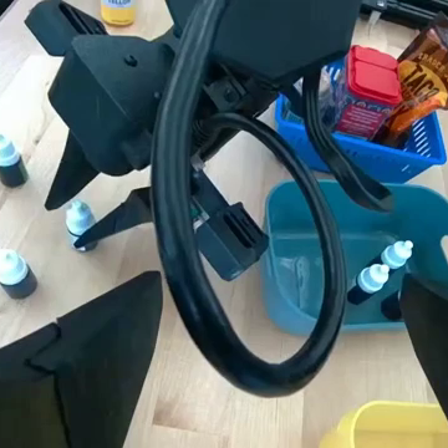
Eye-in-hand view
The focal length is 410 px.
Which direction, right or left, would you tug the teal bin at pixel (x=422, y=219) to get it nearer the middle of the image? Left
If you stood in front of the camera, facing it, which way, left or right, would you turn your head to look straight at the brown packet at pixel (x=444, y=74)? Left
Suppose a hand presses on the camera-view left side of the brown packet at pixel (x=444, y=74) and shoves it sideways; will the brown packet at pixel (x=444, y=74) go away from the gripper or toward the gripper? Away from the gripper
